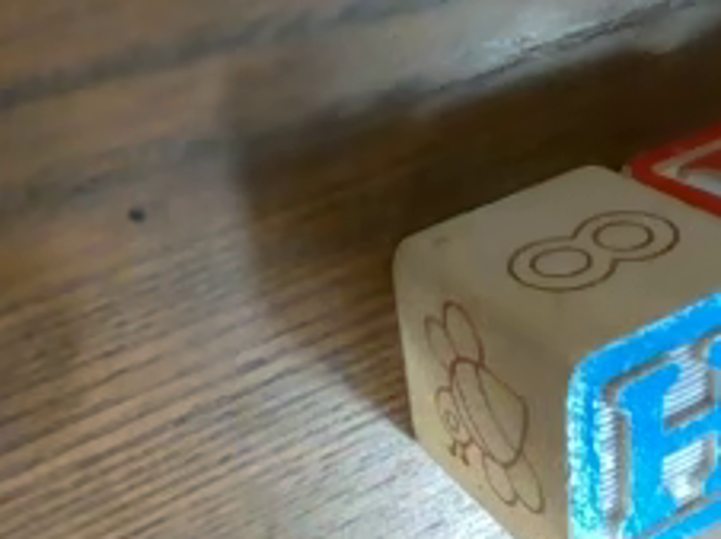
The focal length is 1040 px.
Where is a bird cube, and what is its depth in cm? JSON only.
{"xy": [598, 304], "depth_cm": 10.0}
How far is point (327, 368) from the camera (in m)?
0.121
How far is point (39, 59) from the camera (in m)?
0.094
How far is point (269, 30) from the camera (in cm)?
10.3
